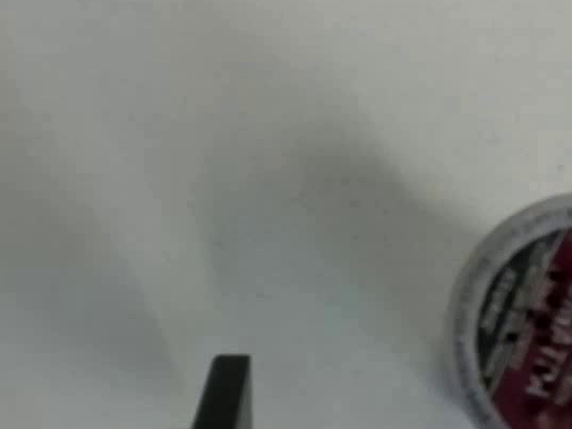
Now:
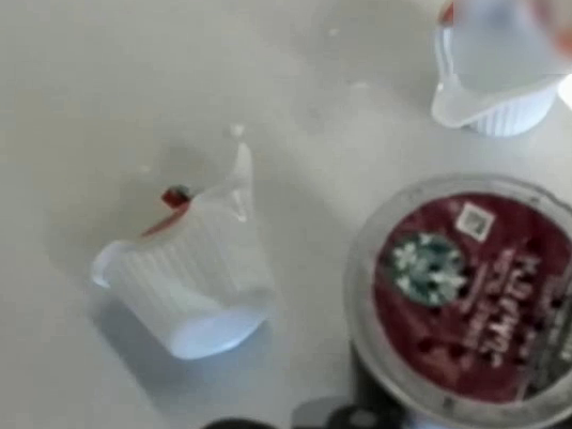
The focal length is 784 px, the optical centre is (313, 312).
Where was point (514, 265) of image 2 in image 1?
moved
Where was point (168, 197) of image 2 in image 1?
out of view
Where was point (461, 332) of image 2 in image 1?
moved
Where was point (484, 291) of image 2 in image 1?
moved
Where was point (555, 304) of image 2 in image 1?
moved
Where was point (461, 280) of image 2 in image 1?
moved
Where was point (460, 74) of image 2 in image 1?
out of view
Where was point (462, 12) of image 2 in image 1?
out of view
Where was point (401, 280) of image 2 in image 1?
moved
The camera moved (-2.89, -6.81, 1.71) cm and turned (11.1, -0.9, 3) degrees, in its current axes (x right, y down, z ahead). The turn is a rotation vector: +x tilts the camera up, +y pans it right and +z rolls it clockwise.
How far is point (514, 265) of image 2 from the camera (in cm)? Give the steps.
In image 1: it moved, so can't triangulate
Estimated depth ≈ 13.9 cm
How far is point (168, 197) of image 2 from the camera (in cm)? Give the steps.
In image 1: out of view, so can't triangulate
Estimated depth ≈ 18.9 cm
